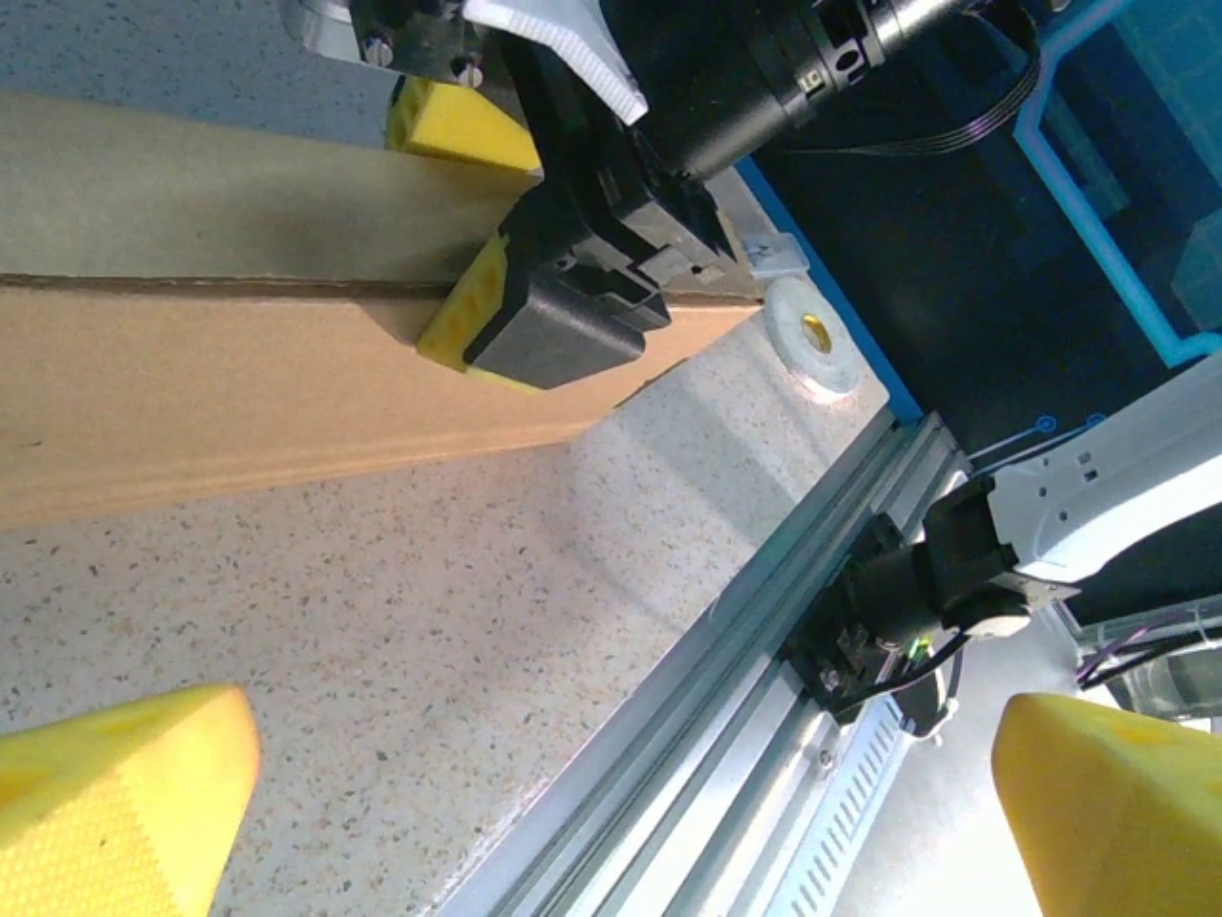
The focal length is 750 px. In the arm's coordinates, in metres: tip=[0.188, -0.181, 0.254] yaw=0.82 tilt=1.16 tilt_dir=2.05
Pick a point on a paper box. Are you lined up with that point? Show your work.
Paper box: at (191, 363)
Spot straight below the gripper: (196, 851)
Offset right in the image ≈ -0.059 m
Offset up in the image ≈ 0.105 m
Image right, in the arm's axes = (cos(yaw), sin(yaw)) = (cos(0.82), sin(0.82)) = (0.682, 0.731)
Image up, in the arm's axes = (-sin(yaw), cos(yaw)) = (-0.731, 0.682)
Move = offset right * image right + offset up * image up = -0.059 * (0.682, 0.731) + 0.105 * (-0.731, 0.682) = (-0.117, 0.028) m
New position = tip + move = (0.188, -0.181) + (-0.117, 0.028) = (0.071, -0.153) m
Distance to move = sqrt((-0.117)^2 + 0.028^2) = 0.120 m
Lined up (within 0.02 m)? 0.120 >= 0.02, so no
